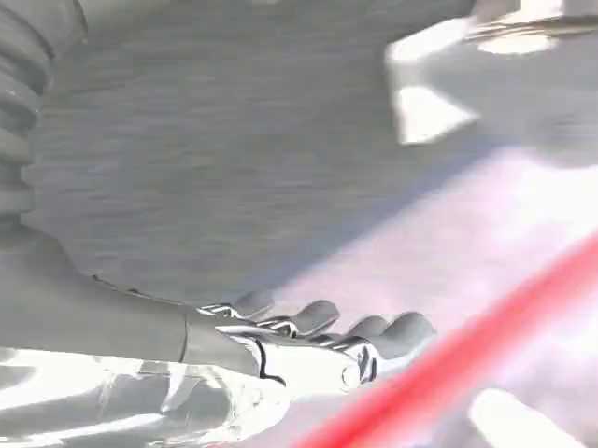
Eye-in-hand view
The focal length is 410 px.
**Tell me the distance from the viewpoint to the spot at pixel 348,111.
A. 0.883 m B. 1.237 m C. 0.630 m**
B.

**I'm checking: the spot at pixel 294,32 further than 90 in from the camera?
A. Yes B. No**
B.

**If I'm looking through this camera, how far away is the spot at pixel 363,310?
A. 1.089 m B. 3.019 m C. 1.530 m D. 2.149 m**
C.

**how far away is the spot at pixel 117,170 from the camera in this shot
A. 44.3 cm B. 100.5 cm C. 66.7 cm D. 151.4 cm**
B.

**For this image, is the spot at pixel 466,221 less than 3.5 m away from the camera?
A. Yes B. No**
A.

